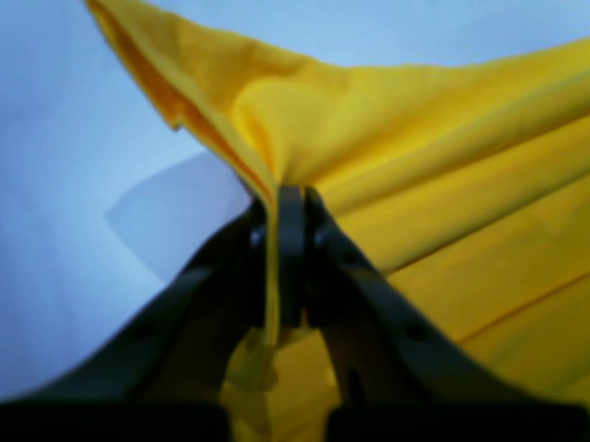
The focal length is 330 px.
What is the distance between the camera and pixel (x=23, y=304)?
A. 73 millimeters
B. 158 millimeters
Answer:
B
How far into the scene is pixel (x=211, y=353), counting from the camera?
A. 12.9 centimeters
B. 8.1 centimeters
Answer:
B
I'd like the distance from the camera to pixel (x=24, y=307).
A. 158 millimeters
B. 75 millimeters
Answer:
A
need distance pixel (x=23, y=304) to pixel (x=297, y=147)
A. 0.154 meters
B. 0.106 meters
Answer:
A
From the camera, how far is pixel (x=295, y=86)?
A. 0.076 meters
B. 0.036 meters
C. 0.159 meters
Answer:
C
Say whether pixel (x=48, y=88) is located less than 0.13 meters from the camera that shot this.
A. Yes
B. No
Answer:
B
